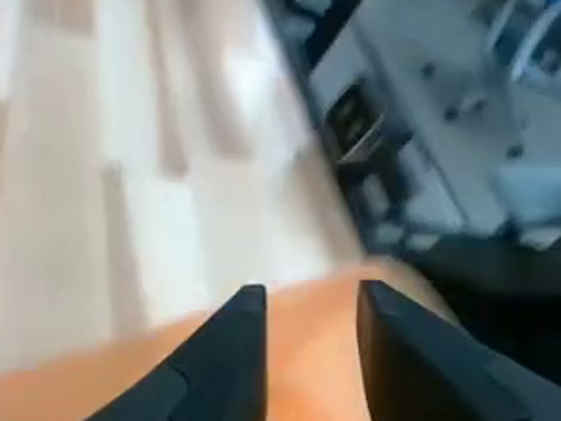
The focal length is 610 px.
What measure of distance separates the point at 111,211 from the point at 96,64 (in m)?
0.108

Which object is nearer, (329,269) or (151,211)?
(151,211)

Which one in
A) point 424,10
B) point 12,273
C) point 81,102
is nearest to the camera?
point 12,273

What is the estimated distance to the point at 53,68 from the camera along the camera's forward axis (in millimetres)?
309

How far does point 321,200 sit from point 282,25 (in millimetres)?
210

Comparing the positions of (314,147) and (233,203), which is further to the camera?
(314,147)

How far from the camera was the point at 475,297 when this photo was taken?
27.89 inches

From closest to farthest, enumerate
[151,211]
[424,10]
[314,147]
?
[151,211] < [314,147] < [424,10]

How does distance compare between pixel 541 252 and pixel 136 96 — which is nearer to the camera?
pixel 136 96

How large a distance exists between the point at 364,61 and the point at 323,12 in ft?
7.259

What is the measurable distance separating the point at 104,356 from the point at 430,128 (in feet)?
8.876

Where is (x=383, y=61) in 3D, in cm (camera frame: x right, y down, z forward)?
(51.2, -74.7, 305.5)

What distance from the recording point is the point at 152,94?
34.1cm

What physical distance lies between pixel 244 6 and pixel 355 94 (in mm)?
171

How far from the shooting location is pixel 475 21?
12.787ft

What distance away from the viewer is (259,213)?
32.0 centimetres

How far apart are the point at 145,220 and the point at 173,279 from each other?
32 mm

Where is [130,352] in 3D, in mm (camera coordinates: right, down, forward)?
(-55, 52, 221)

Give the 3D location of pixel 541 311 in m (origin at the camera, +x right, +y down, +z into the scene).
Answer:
(0.285, 0.110, 0.679)

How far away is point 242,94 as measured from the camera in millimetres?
394

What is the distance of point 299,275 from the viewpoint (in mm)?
303

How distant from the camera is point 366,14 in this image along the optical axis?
11.110 feet

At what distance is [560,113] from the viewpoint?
3.718 metres
